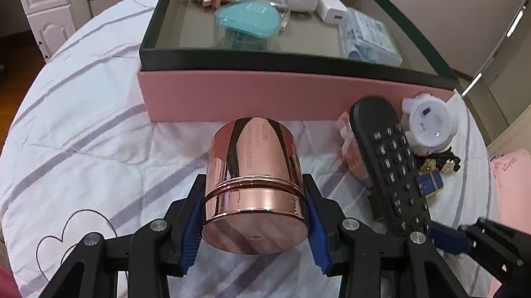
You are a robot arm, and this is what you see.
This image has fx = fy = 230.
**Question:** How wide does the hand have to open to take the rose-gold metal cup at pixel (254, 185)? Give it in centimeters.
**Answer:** 4.1 centimeters wide.

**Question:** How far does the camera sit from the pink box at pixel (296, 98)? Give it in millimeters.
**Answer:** Estimated at 152 millimeters.

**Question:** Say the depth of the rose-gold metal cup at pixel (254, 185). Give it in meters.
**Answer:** Somewhere near 0.084 meters.

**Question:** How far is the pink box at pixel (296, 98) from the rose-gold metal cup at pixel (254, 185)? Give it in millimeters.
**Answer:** roughly 83 millimeters

